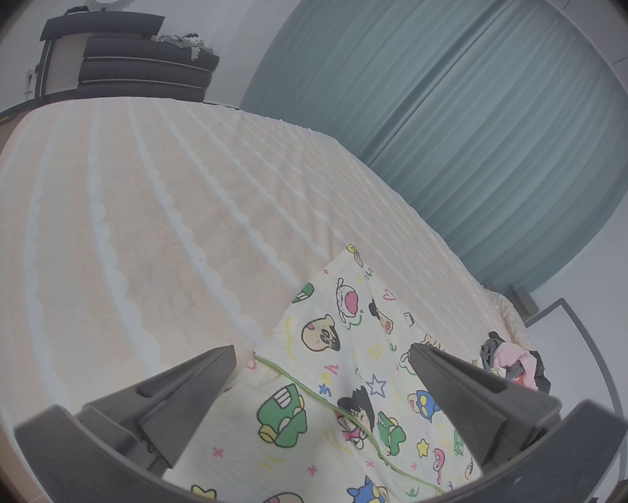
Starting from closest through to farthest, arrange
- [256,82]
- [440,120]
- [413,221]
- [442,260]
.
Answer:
[442,260]
[413,221]
[440,120]
[256,82]

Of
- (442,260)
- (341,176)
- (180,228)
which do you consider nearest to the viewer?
(180,228)

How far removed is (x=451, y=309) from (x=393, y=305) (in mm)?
293

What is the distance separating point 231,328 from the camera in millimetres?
148

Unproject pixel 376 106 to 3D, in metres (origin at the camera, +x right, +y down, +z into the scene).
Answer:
(0.459, -1.088, 1.189)

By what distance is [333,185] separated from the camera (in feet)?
1.686

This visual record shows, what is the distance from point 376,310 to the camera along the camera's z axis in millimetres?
252

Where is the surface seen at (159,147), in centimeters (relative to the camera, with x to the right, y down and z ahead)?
(-24.9, -16.8, 23.6)

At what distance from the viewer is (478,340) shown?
1.392 ft

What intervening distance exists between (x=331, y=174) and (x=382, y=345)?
1.681 feet

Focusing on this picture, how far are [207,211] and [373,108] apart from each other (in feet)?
5.046

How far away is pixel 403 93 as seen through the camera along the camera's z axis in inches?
41.66

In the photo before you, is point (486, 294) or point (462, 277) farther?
point (486, 294)

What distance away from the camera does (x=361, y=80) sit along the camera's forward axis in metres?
1.149

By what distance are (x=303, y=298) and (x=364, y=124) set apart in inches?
60.72

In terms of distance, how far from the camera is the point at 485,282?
48.66 inches

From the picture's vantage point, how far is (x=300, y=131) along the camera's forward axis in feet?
2.635

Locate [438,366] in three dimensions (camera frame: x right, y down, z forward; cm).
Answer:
(5.1, 4.7, 6.2)

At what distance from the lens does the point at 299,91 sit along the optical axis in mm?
1404

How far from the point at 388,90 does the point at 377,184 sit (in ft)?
2.940

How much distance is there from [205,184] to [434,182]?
1.456 meters

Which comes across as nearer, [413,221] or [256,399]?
[256,399]

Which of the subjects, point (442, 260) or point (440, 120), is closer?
point (442, 260)
